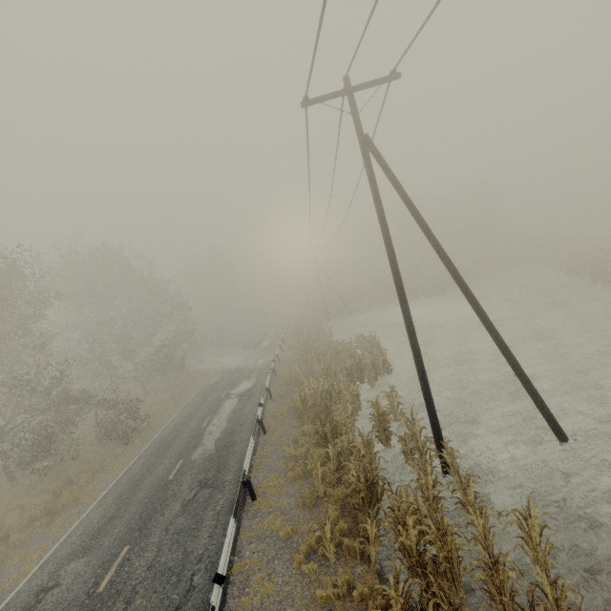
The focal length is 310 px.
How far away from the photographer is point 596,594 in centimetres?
579

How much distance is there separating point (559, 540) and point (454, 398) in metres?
7.81

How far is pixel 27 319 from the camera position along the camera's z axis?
18.2m

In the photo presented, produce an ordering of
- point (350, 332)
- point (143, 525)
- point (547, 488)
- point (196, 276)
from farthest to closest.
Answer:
point (196, 276), point (350, 332), point (143, 525), point (547, 488)

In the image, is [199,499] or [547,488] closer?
[547,488]

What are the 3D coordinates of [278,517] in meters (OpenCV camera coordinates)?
(-0.86, 6.74, 9.69)

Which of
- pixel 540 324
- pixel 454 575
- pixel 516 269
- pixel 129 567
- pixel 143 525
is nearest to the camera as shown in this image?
pixel 454 575

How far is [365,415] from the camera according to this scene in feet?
50.4

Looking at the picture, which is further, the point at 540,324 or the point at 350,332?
the point at 350,332

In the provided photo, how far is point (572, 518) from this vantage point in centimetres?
733

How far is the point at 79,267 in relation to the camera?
28391 mm

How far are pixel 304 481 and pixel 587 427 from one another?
9.80 m

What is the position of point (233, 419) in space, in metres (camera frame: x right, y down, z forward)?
(-4.39, 6.94, 18.59)

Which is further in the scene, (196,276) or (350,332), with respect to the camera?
(196,276)

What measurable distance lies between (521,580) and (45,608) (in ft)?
40.6

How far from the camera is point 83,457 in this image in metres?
19.3

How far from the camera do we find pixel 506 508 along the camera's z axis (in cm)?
810

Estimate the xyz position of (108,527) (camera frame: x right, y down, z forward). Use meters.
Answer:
(-7.42, 8.36, 11.50)

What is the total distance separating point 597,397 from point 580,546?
23.7 feet

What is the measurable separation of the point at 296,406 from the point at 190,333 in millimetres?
21542
